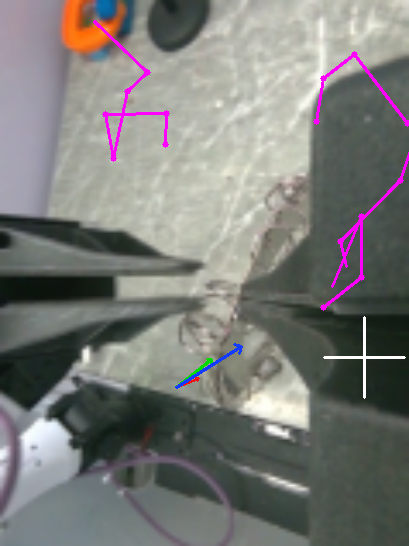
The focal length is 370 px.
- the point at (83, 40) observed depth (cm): 65.0
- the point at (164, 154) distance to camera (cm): 59.1
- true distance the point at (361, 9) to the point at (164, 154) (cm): 32.3
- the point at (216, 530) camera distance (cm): 47.5
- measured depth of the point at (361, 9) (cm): 48.1
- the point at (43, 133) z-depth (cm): 71.9
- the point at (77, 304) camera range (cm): 14.6
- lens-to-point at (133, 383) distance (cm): 56.6
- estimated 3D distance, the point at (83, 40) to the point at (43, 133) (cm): 18.2
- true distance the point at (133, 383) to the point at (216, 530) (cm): 23.0
